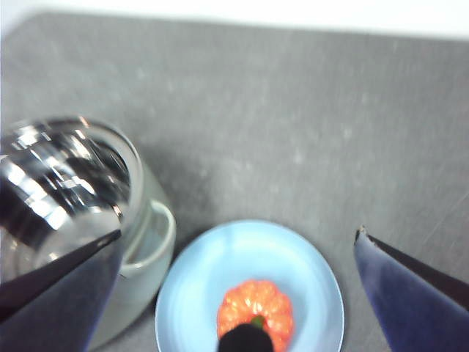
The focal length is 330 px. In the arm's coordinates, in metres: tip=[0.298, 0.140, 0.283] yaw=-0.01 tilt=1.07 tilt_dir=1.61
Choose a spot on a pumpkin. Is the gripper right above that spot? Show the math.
Pumpkin: at (256, 314)
Going straight down, the gripper lands: below the picture
Offset right in the picture ≈ 0.002 m
Offset up in the picture ≈ 0.034 m
Picture right, in the arm's axes = (cos(yaw), sin(yaw)) = (cos(-0.01), sin(-0.01)) = (1.000, -0.010)
Picture up, in the arm's axes = (-sin(yaw), cos(yaw)) = (0.010, 1.000)
Move = offset right × picture right + offset up × picture up = 0.002 × (1.000, -0.010) + 0.034 × (0.010, 1.000) = (0.002, 0.034) m
Target = tip + move = (0.298, 0.140) + (0.002, 0.034) = (0.300, 0.174) m
Distance to move = √(0.002² + 0.034²) = 0.034 m
Lined up (within 0.02 m)? 0.034 ≥ 0.02, so no
